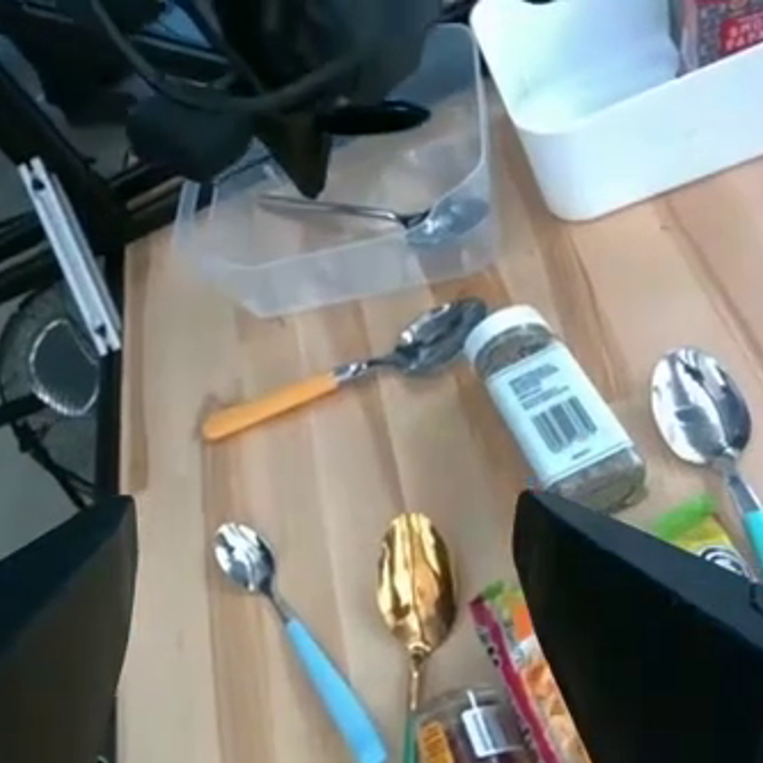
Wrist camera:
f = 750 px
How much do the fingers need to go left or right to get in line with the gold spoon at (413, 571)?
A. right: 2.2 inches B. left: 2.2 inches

A.

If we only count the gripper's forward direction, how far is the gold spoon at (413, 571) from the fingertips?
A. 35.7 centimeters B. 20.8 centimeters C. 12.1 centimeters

B.

